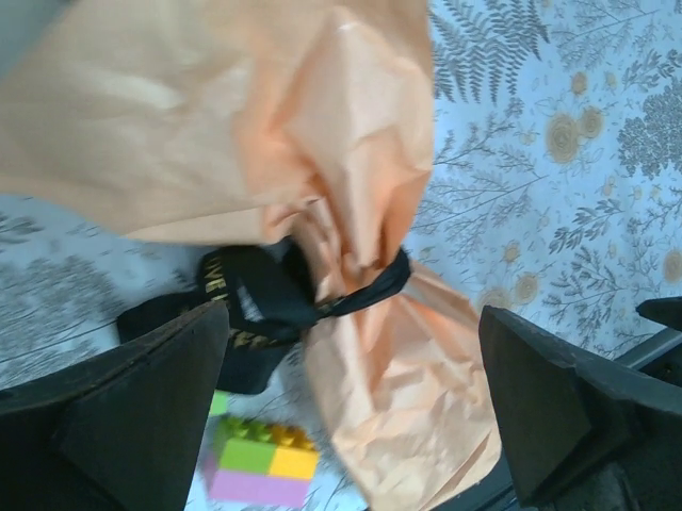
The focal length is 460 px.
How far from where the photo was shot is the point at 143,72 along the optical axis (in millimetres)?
154

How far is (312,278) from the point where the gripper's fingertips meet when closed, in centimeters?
10.5

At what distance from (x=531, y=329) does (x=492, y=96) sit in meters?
0.31

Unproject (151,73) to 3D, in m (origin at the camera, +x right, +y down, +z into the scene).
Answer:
(-0.063, -0.060, 0.155)

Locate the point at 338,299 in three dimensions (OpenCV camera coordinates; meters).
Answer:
(-0.001, 0.024, 0.254)

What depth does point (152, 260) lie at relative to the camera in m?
0.28

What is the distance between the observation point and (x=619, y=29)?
431 mm

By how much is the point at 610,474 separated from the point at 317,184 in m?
0.17

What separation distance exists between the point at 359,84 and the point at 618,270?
39.4cm

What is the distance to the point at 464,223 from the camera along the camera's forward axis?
1.226ft

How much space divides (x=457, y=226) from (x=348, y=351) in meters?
0.16

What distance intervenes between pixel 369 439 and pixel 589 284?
0.945 ft

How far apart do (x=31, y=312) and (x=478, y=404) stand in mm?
276

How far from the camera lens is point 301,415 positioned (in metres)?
0.33

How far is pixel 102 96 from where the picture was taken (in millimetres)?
154

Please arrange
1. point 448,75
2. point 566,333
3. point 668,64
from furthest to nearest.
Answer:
point 668,64 > point 566,333 > point 448,75

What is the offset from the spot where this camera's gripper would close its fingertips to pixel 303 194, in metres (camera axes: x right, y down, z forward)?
(-0.022, -0.049, 0.069)

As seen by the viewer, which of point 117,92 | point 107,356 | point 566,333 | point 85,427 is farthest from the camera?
point 566,333

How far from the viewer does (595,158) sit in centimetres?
42.9

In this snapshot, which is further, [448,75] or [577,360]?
[448,75]

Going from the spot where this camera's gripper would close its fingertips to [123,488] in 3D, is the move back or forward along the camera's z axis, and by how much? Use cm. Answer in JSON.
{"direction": "back", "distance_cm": 6.3}

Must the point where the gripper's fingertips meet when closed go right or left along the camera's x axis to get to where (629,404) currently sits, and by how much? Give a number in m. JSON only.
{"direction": "right", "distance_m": 0.040}

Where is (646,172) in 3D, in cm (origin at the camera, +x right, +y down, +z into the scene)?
(31.8, -8.6, 46.1)

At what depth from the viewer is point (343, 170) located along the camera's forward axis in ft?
0.68

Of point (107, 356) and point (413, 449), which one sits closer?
point (107, 356)

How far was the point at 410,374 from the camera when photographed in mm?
277
